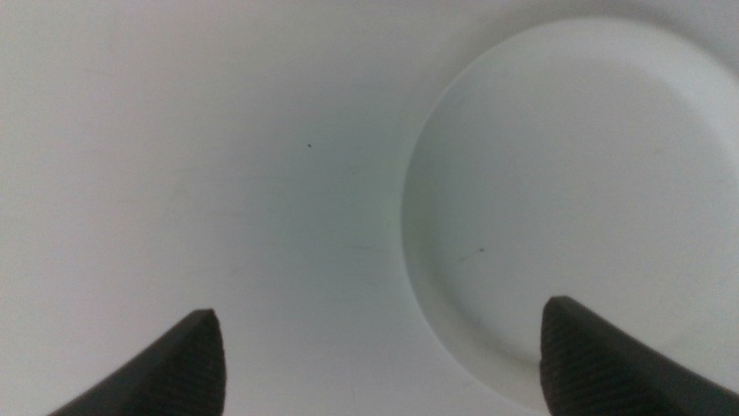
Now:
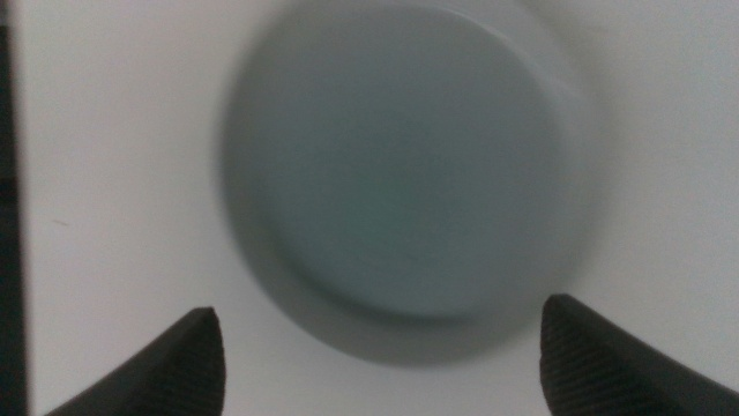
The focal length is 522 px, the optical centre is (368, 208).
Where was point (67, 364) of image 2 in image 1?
out of view
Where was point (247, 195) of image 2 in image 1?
out of view
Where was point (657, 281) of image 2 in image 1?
out of view
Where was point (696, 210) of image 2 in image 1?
out of view
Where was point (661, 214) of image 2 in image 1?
out of view
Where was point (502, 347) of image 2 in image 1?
out of view
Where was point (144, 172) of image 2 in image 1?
out of view
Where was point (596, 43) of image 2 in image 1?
out of view
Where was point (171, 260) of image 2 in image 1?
out of view
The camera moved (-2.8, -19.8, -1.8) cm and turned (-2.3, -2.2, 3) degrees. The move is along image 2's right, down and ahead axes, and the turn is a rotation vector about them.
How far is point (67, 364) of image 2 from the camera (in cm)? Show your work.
Same point in image 1: out of view, so can't triangulate
Depth by eye ≈ 26.4 cm
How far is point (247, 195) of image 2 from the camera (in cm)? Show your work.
Same point in image 1: out of view, so can't triangulate
Depth by eye ≈ 25.9 cm
